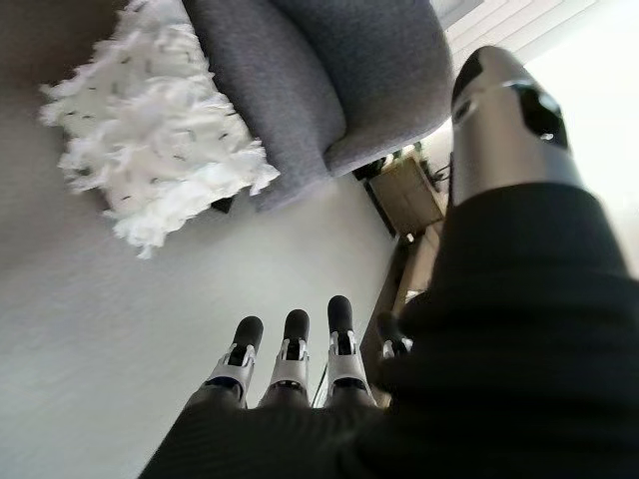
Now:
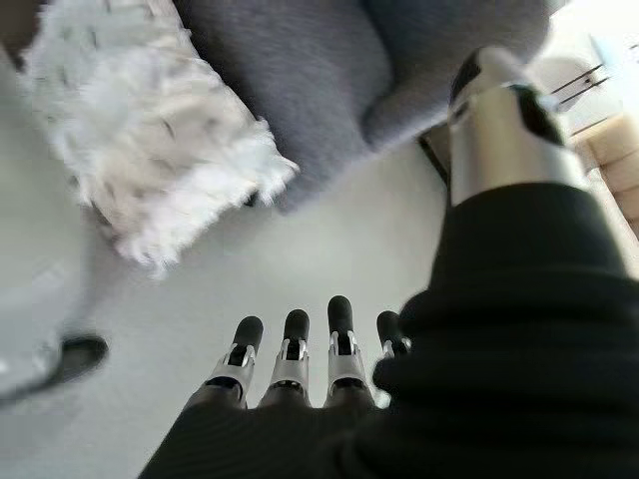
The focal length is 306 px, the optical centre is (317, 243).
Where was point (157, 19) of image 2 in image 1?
[194, 62]
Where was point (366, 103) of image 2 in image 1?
[328, 141]
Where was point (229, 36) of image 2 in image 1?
[239, 81]
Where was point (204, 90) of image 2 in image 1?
[222, 113]
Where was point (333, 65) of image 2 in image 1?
[307, 112]
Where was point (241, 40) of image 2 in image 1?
[247, 85]
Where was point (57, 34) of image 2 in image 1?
[117, 60]
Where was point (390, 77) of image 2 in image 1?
[345, 127]
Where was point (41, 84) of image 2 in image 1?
[90, 92]
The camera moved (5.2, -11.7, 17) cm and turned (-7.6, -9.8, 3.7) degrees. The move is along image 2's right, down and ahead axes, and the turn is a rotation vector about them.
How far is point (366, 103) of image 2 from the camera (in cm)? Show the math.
Same point in image 1: (328, 141)
Lens distortion: small
Corrected for the turn = (328, 141) rotated by (7.6, 9.8, -3.7) degrees = (375, 89)
Shift in y = 89 − 103 = -14 px
Pixels from centre = 89 − 243 = -154 px
Depth = (focal length × move down − pixels from centre × move ahead) ÷ shift = (306 × (-11.7) − (-154) × 17) ÷ (-14) = (-3580.2 − (-2618)) ÷ (-14) = -962.2 ÷ (-14) = 68.7 cm
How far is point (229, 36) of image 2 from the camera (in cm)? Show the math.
Same point in image 1: (239, 81)
Lens distortion: small
Corrected for the turn = (239, 81) rotated by (7.6, 9.8, -3.7) degrees = (277, 35)
Shift in x = 277 − 229 = 48 px
Pixels from centre = 277 − 317 = -40 px
Depth = (focal length × move right − pixels from centre × move ahead) ÷ shift = (306 × 5.2 − (-40) × 17) ÷ 48 = (1591.2 − (-680)) ÷ 48 = 2271.2 ÷ 48 = 47.3 cm
